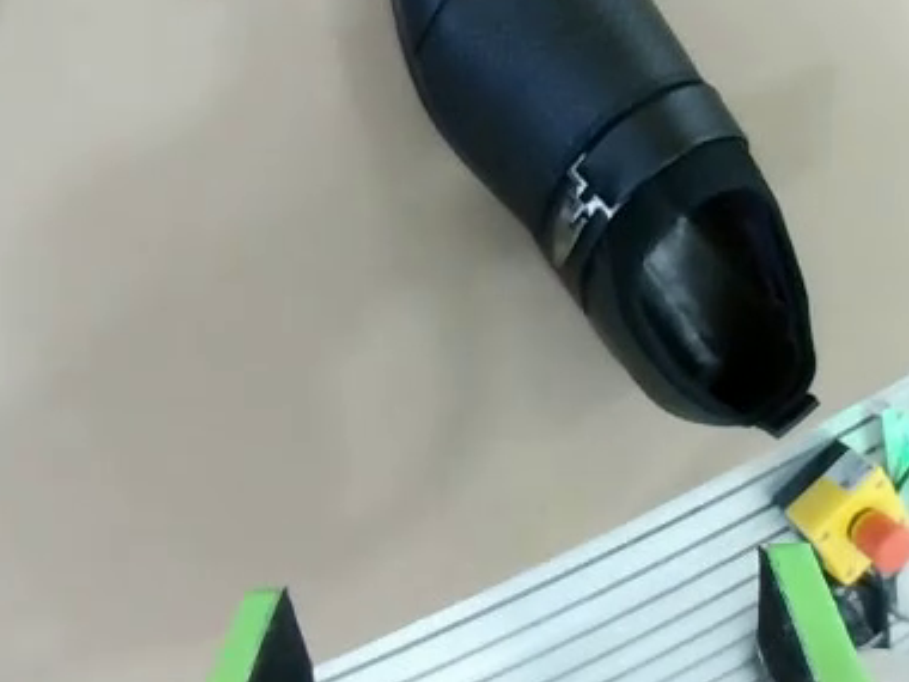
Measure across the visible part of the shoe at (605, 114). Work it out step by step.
Actual size ≈ 8.9 cm
Edges: (491, 189), (690, 60)
Size in the image = √((690 − 491)² + (189 − 60)²) = 237 px
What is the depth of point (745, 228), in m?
0.308
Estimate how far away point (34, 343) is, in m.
0.318
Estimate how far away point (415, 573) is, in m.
0.409
